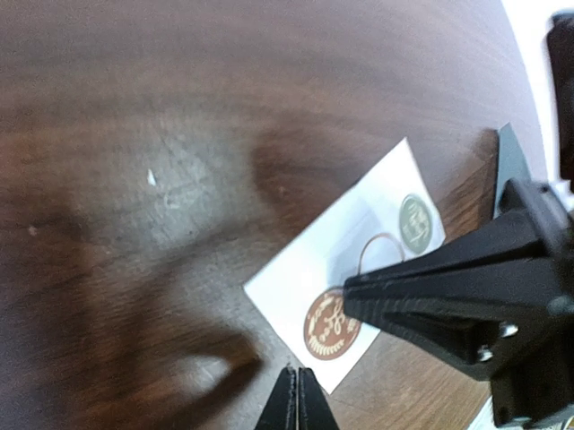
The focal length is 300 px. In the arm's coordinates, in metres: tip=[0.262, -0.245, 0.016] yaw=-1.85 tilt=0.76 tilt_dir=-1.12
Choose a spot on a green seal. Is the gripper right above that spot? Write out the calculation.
Green seal: pixel (415, 221)
Going straight down, the gripper lands at: (276, 366)
Gap right in the image ≈ 0.087 m
Gap up in the image ≈ 0.057 m
Image right, in the arm's axes = (cos(yaw), sin(yaw)) = (cos(-1.85), sin(-1.85)) = (-0.276, -0.961)
Image up, in the arm's axes = (-sin(yaw), cos(yaw)) = (0.961, -0.276)
Move = gap right × image right + gap up × image up = 0.087 × (-0.276, -0.961) + 0.057 × (0.961, -0.276) = (0.031, -0.099) m
New position = tip + move = (0.262, -0.245) + (0.031, -0.099) = (0.293, -0.344) m
Length of the move = √(0.031² + (-0.099)²) = 0.104 m
Lined up (within 0.02 m)? 0.104 ≥ 0.02, so no
